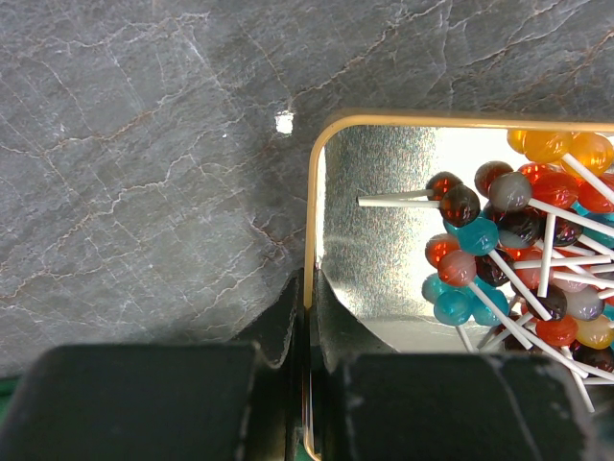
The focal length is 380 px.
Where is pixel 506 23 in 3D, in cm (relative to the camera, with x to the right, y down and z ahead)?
(6.2, -6.7, 12.0)

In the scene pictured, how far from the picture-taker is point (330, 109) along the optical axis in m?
0.13

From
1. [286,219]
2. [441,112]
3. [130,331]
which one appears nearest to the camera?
[441,112]

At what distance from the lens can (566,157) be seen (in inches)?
4.79

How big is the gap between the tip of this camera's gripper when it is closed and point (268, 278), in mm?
20

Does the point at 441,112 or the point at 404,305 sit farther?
the point at 404,305

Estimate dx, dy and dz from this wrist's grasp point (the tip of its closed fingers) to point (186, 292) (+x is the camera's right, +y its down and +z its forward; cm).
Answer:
(-5.4, 0.8, 1.6)

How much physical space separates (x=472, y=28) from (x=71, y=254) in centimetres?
17.8

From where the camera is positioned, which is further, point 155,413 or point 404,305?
point 404,305

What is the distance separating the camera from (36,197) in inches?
5.96

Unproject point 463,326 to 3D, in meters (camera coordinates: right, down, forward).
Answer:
(0.065, 0.041, 0.161)

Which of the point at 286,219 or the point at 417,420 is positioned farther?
the point at 286,219

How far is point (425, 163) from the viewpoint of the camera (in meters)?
0.14

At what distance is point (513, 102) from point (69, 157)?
0.541 ft

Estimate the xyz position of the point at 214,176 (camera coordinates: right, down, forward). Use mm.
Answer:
(-38, -21, 144)

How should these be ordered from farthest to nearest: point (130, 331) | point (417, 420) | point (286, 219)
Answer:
point (130, 331) → point (286, 219) → point (417, 420)

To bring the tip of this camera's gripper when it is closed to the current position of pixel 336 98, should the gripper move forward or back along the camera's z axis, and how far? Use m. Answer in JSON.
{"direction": "back", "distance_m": 0.018}

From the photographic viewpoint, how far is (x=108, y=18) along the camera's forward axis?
4.92 inches

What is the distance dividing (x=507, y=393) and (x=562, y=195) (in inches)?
4.58

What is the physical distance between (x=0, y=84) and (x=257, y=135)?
0.10 m

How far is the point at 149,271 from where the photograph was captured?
0.16 meters

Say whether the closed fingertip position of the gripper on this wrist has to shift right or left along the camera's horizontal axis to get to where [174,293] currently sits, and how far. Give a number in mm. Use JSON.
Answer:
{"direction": "left", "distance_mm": 60}

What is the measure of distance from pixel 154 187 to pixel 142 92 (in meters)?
0.04

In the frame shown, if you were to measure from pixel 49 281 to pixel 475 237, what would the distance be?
18.0 cm

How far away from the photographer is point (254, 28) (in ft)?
0.41

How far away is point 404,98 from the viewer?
130mm

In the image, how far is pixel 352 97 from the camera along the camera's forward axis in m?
0.13
